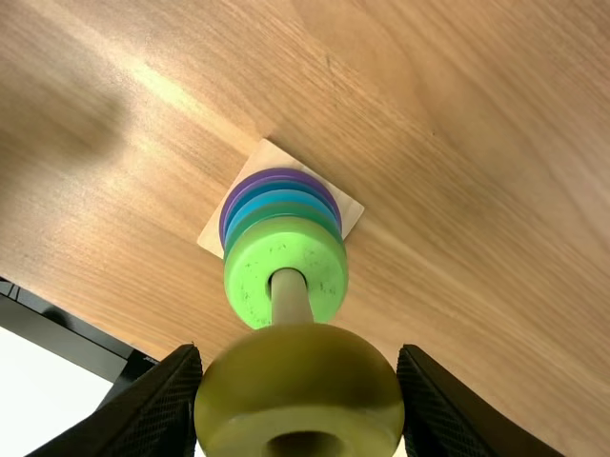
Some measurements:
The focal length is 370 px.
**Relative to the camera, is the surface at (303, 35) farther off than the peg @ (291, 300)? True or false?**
True

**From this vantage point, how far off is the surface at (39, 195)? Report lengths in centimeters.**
Roughly 25.1 centimeters from the viewpoint.

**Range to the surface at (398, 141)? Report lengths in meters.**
About 0.260 meters from the camera.

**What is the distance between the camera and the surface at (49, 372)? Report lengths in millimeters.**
The depth is 292 millimeters.

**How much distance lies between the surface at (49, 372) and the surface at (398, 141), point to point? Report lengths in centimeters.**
I get 32.4 centimeters.

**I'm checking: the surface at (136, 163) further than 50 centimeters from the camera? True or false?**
False

